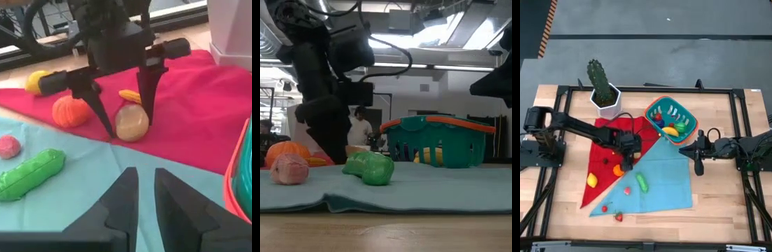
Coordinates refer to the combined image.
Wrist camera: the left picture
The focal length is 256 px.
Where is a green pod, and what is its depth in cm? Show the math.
Position in the image: (28, 174)
Endpoints: (20, 163), (36, 187)
Span in the image = sqrt((36 - 20)^2 + (187 - 163)^2) = 29 px
Real span ≈ 3.2 cm
Depth = focal length * real span / span in the image = 256 * 3.2 / 29 = 28.2 cm
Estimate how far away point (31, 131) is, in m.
0.377
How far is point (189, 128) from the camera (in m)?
0.324
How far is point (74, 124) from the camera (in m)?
0.365
